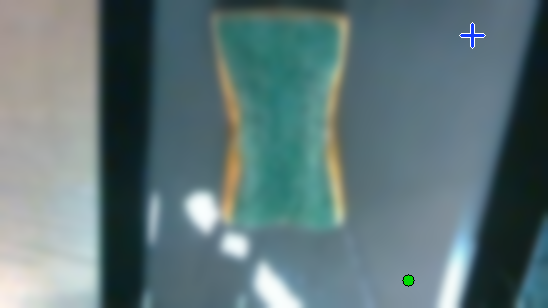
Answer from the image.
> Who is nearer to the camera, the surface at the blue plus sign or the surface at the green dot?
the surface at the blue plus sign
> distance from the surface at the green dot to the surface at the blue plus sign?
around 131 mm
